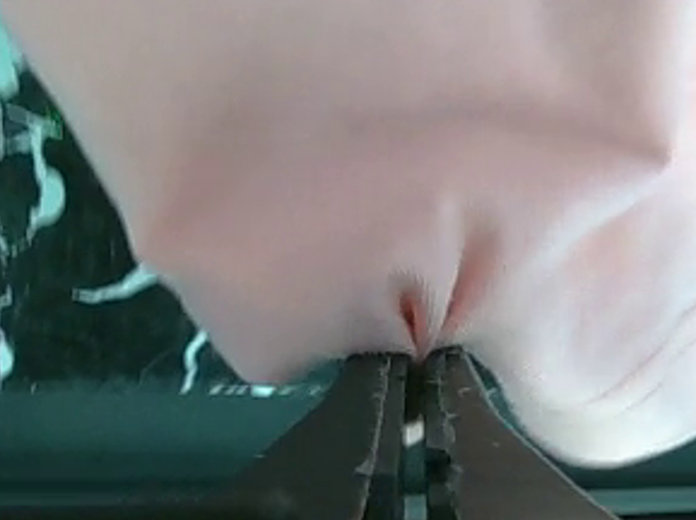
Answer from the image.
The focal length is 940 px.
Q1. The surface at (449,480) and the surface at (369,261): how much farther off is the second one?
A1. 77 millimeters.

